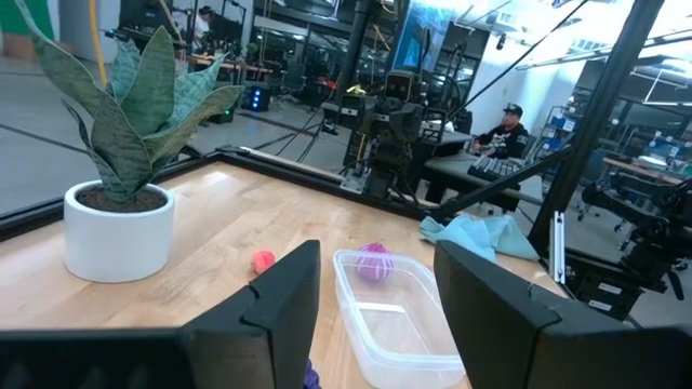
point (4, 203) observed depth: 1694 millimetres
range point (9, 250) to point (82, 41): 4887 millimetres
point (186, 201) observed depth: 546 millimetres
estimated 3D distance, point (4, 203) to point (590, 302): 2406 millimetres
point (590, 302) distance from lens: 753 millimetres
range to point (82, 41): 3970 millimetres
